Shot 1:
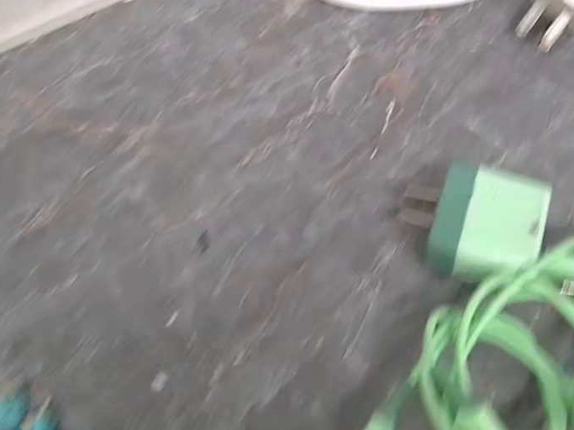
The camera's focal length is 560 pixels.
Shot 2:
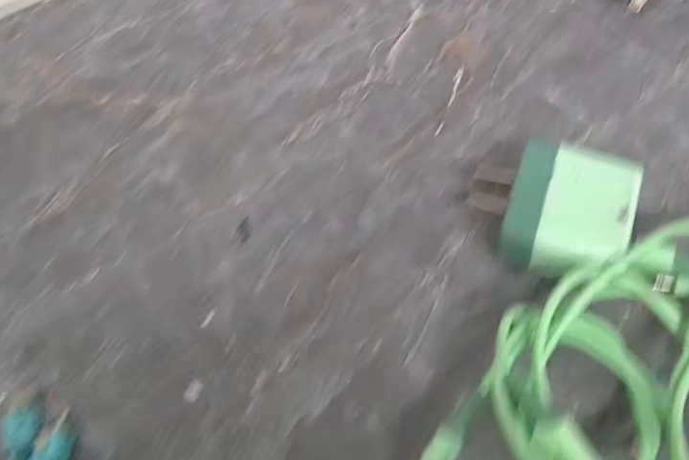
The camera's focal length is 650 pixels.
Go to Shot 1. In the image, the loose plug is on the right.
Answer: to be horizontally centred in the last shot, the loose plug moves left.
